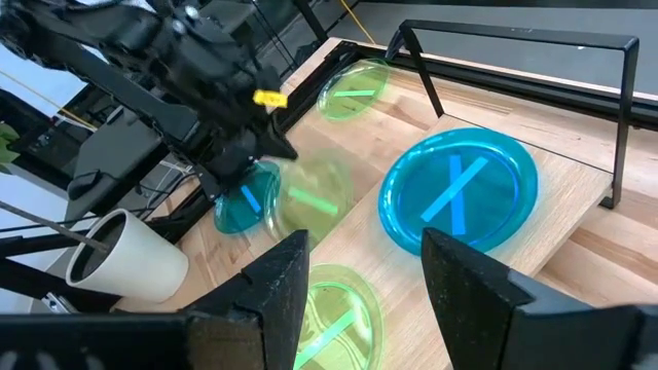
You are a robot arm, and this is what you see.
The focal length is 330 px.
What distance is the point at 355,150 from the camera at? Reply in plain English.
Answer: The camera sees the point at 355,150 at a depth of 0.545 m.
closer one? the point at 485,247 / the point at 260,323
Reply in plain English.
Answer: Looking at the point at 485,247 and the point at 260,323, the camera sits closer to the point at 260,323.
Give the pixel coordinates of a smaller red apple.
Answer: I can't answer that: there isn't a smaller red apple in the photo.
